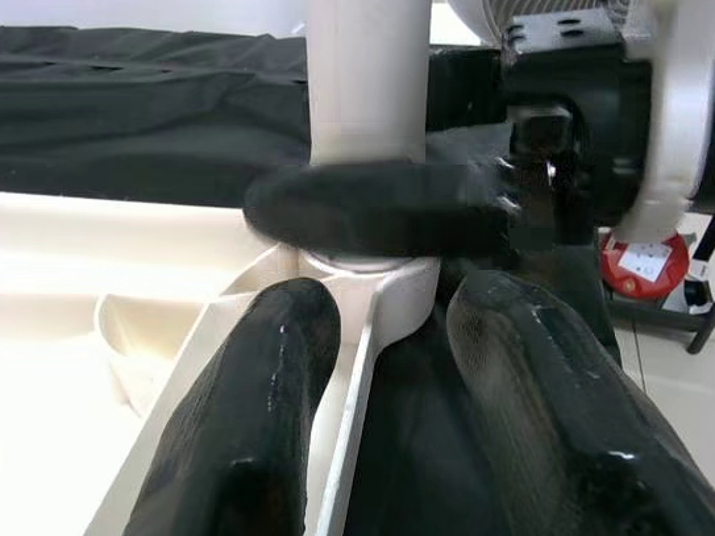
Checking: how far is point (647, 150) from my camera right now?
Close to 12 cm.
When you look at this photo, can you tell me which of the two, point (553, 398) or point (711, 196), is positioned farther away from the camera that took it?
Point (711, 196) is the farther one.
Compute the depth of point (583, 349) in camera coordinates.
7 cm.
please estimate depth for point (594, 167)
Somewhere near 13 cm.
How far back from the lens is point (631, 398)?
Looks like 6 cm.
